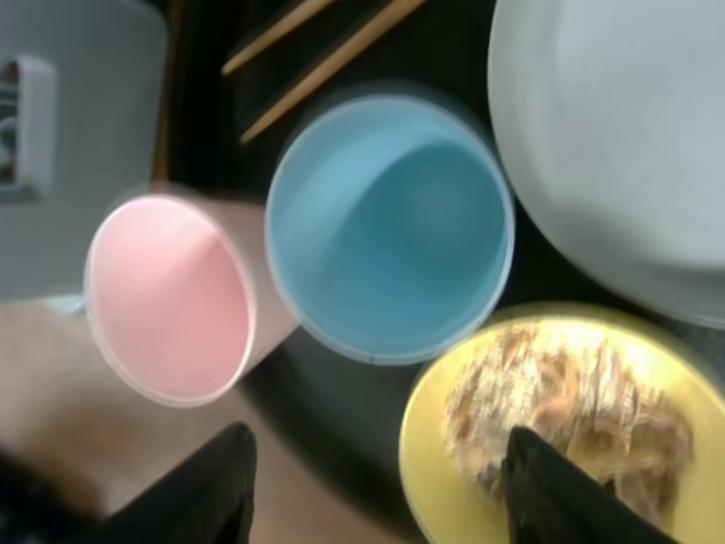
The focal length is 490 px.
### For alignment with the plate at column 677, row 106, is a left correction of the hand required?
A: Yes
B: No
B

### For alignment with the wooden chopstick at column 352, row 52, is a left correction of the hand required?
A: No
B: Yes
B

### For alignment with the round black tray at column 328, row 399, is a left correction of the hand required?
A: Yes
B: No
A

